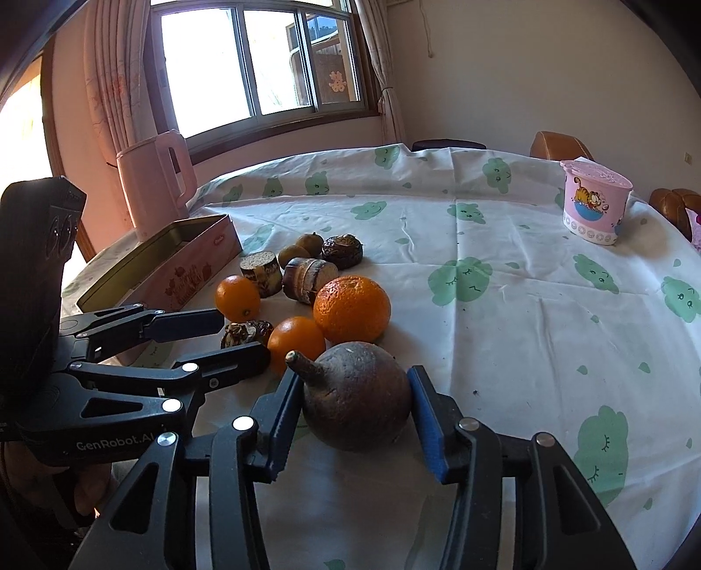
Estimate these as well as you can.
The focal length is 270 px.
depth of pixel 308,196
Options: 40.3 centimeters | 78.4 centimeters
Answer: 40.3 centimeters
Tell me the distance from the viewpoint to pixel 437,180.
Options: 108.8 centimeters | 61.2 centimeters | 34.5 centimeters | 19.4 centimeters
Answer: 34.5 centimeters
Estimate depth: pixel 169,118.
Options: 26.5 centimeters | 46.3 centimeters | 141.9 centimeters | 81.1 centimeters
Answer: 81.1 centimeters
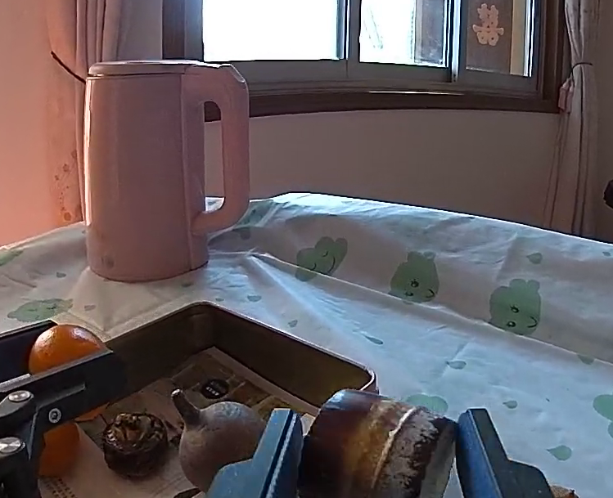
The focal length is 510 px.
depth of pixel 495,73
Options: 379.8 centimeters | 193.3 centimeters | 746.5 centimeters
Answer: 193.3 centimeters
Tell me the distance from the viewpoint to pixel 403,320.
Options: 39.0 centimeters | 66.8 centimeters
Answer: 39.0 centimeters
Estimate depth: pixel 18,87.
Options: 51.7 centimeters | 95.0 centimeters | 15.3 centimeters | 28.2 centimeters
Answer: 95.0 centimeters
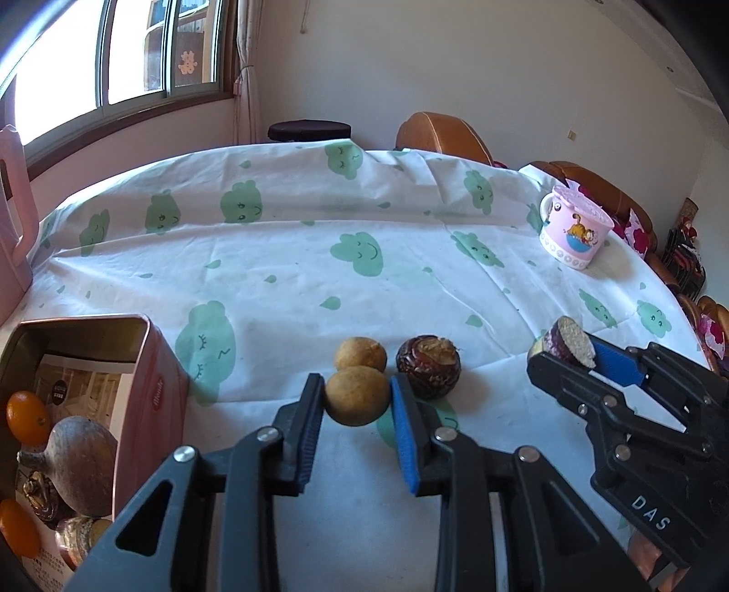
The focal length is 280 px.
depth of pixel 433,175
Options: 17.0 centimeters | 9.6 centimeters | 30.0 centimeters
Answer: 30.0 centimeters
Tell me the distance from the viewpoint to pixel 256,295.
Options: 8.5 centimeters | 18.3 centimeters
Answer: 18.3 centimeters
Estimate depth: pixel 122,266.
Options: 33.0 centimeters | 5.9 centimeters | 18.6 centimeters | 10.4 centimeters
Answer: 18.6 centimeters
